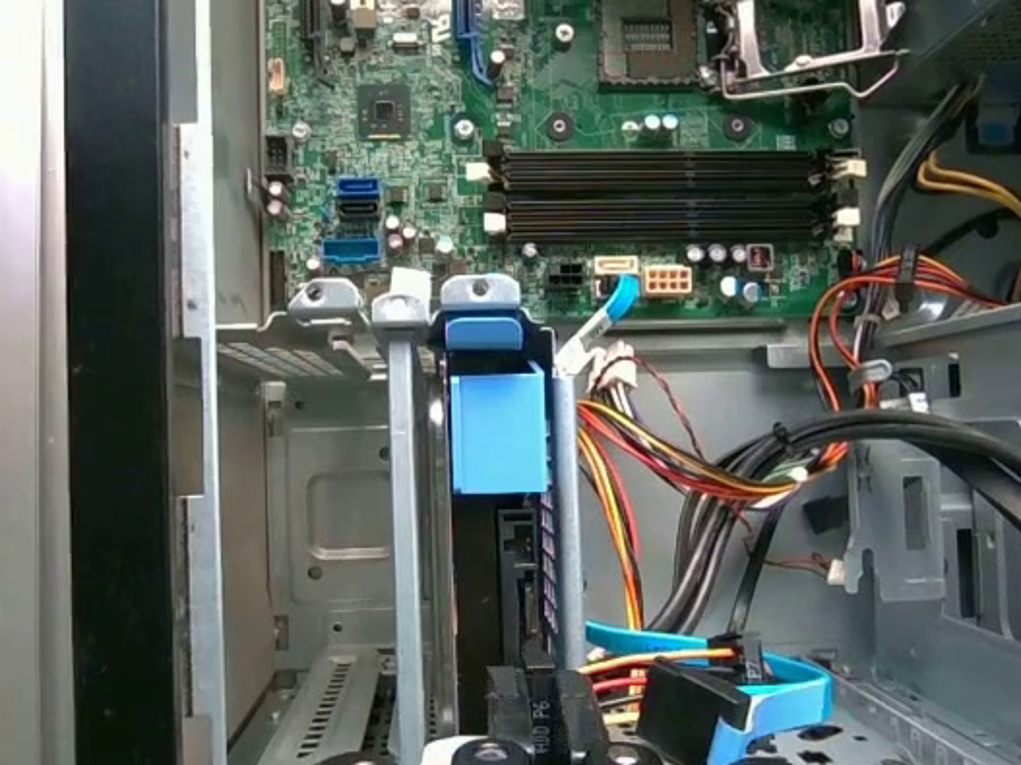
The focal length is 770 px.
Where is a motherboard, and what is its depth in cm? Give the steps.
Position in the image: (502, 103)
Edge pixels: (266, 126), (851, 126)
Span in pixels = 851 - 266 = 585 px
Real span ~ 25.0 cm
Distance from the camera = focal length * real span / span in pixels = 770 * 25.0 / 585 = 32.9 cm
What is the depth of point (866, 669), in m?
0.331
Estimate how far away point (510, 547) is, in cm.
17.7
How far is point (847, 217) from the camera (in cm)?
30.8
